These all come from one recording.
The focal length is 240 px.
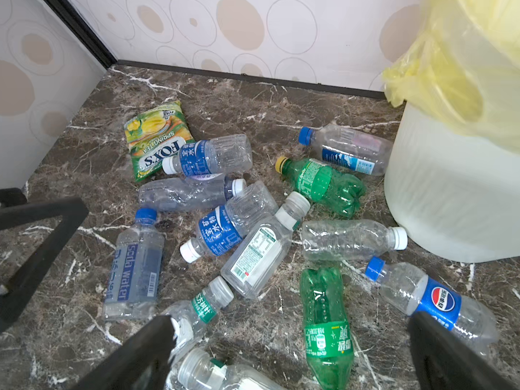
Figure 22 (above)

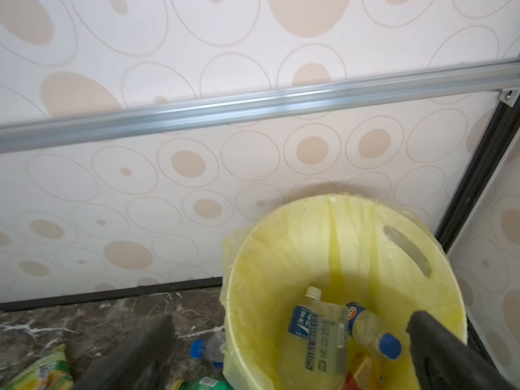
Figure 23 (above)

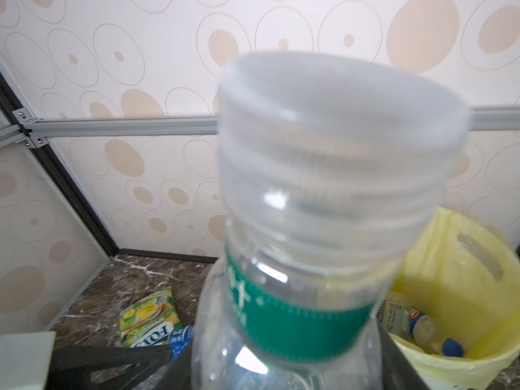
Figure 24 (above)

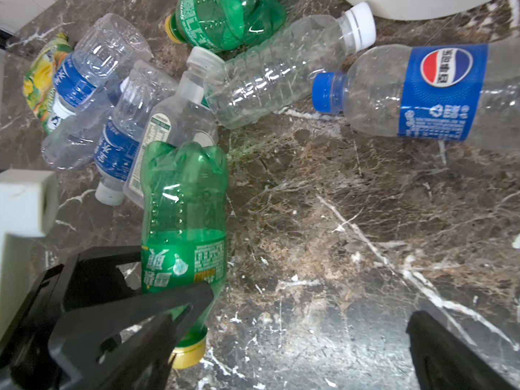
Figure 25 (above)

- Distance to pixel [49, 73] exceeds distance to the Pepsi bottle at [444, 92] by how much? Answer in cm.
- 32.6 cm
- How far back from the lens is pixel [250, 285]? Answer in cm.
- 25.6 cm
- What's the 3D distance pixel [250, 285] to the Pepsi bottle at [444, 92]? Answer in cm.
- 22.5 cm
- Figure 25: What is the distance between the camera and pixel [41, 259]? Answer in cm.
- 47.3 cm
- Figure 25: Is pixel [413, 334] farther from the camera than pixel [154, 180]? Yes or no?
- no
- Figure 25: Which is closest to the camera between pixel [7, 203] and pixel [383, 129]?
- pixel [7, 203]
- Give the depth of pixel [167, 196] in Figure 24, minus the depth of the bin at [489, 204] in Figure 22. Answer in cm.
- 55.0 cm
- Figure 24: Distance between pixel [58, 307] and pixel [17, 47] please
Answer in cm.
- 63.8 cm
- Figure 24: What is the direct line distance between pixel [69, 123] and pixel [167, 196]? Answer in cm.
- 26.8 cm
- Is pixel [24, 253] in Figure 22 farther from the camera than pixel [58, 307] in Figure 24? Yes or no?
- no
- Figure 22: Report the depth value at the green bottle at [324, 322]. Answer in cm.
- 30.1 cm
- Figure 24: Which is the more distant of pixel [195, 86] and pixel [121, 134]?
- pixel [121, 134]
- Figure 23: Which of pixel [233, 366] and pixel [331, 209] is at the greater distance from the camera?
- pixel [331, 209]
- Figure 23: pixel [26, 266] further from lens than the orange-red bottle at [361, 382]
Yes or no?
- yes
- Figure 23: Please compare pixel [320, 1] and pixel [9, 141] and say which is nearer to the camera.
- pixel [320, 1]
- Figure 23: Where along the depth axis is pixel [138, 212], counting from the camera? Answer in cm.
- 54.2 cm
